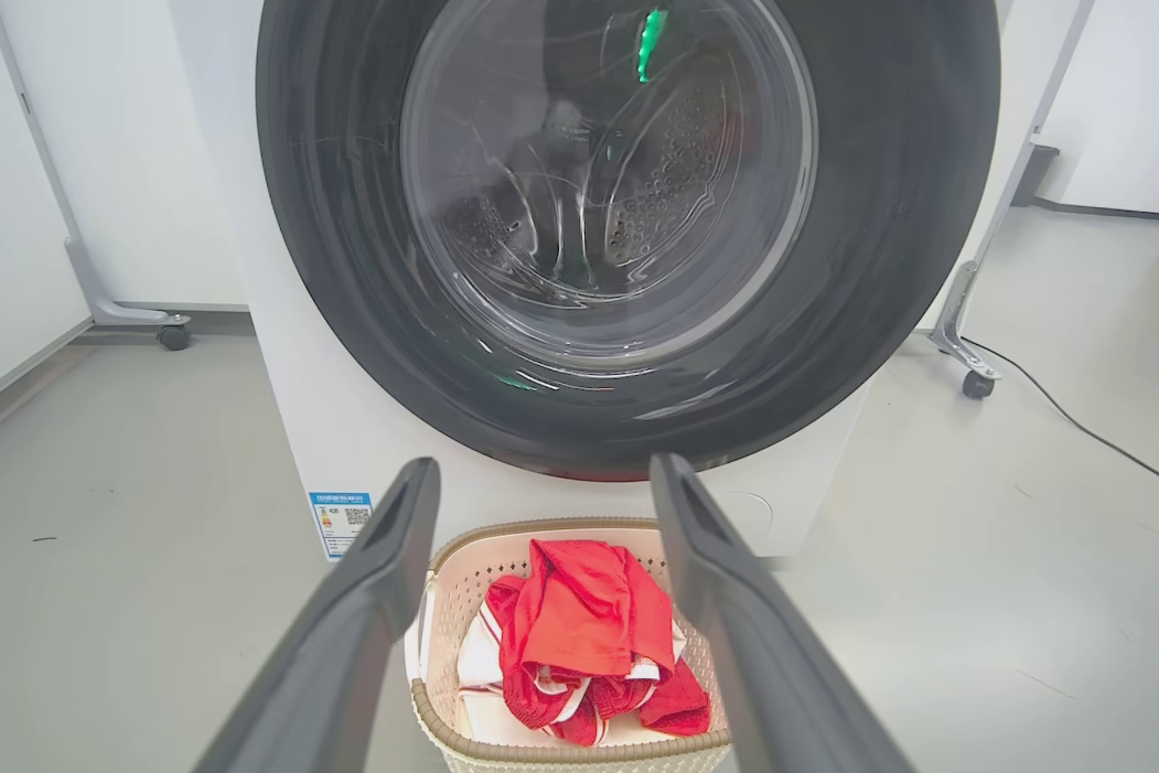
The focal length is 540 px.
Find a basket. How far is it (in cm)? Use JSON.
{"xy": [485, 554], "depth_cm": 49.5}
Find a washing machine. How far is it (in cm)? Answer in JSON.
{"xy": [598, 201], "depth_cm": 44.3}
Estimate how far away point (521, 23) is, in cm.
36.0
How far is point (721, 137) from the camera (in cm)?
40.5
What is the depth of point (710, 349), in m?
0.420
